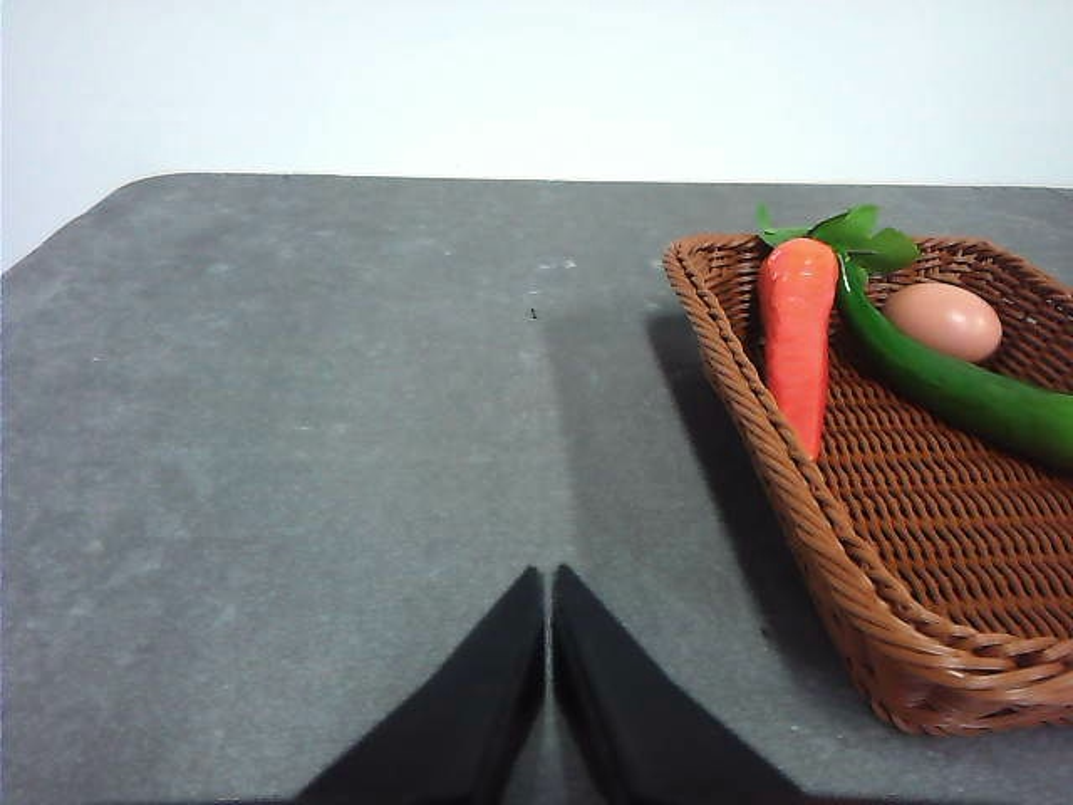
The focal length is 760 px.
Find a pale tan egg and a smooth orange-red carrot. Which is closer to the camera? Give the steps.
Pale tan egg: pixel (944, 317), depth ≈ 38.8 cm
Smooth orange-red carrot: pixel (798, 334), depth ≈ 35.2 cm
Compare the depths: 35.2 < 38.8
Closer to the camera: smooth orange-red carrot
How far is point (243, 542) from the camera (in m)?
0.30
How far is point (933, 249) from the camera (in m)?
0.43
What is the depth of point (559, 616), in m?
0.10
